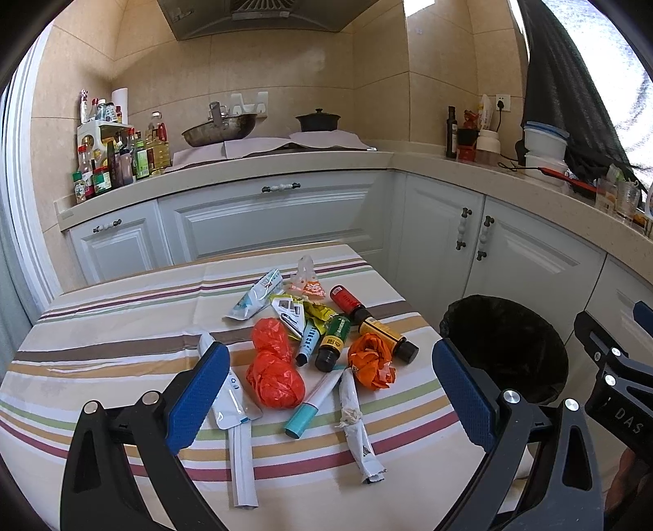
- Depth ordering question: point <159, 146> in front of point <456, 204> relative to the camera? Return a boolean.
- False
- Is it more than 40 centimetres from the camera to point <484, 211>? Return a boolean.
- True
- Can you see whether point <238, 407> or point <397, 71> is farther from the camera?
- In terms of distance to the camera, between point <238, 407> and point <397, 71> the larger belongs to point <397, 71>.
- Need depth of point <450, 136> from the camera.
- From the lens, point <450, 136> is about 86.4 centimetres away.
- What's the camera's distance to point <242, 223>?
- The image puts point <242, 223> at a depth of 75.3 centimetres.
- How far from point <242, 223> is point <397, 71>?
- Measured in 3D, the distance from point <397, 71> to point <242, 223> is 89.0 centimetres.
- For the log: distance between point <159, 146> and point <238, 407>?
- The segment joining point <159, 146> and point <238, 407> has a length of 104.1 centimetres.
